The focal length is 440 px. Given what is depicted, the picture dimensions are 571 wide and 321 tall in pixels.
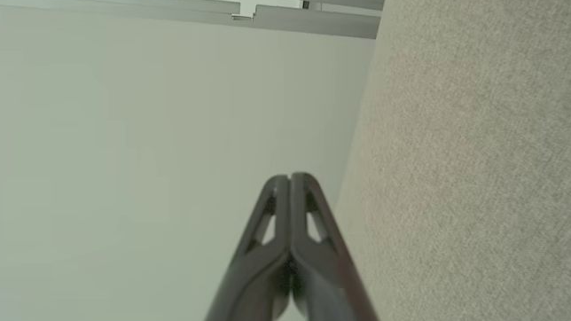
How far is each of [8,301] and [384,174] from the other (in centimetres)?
96.7

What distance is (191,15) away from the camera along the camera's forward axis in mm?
690

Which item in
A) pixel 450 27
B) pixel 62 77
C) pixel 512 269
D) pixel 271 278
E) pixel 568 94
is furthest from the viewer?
pixel 62 77

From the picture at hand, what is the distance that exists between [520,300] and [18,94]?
78.4 cm

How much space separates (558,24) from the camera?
6.97 inches

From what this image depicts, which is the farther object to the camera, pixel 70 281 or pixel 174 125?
pixel 70 281

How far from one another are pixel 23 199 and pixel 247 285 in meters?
0.902

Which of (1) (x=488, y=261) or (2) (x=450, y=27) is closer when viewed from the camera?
(1) (x=488, y=261)

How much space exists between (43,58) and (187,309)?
25.04 inches

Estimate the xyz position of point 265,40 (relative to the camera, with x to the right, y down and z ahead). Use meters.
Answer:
(-0.033, -0.202, 0.727)

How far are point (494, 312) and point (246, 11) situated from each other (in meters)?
0.605

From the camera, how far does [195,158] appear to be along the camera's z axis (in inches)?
32.42

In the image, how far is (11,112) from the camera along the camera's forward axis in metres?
0.732

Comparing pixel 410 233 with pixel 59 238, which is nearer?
pixel 410 233

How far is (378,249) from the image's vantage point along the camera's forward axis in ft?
1.144

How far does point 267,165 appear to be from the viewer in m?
0.849

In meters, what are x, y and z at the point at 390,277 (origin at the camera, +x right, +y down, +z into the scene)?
(0.076, 0.085, 0.320)

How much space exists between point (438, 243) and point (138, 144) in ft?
2.135

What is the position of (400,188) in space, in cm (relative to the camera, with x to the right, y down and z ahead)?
(8.2, 2.0, 31.3)

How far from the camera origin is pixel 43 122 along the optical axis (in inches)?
29.50

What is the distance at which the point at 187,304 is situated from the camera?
1.018 m

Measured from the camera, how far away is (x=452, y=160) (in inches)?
9.77

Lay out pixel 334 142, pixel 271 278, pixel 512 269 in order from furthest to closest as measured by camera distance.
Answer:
1. pixel 334 142
2. pixel 512 269
3. pixel 271 278
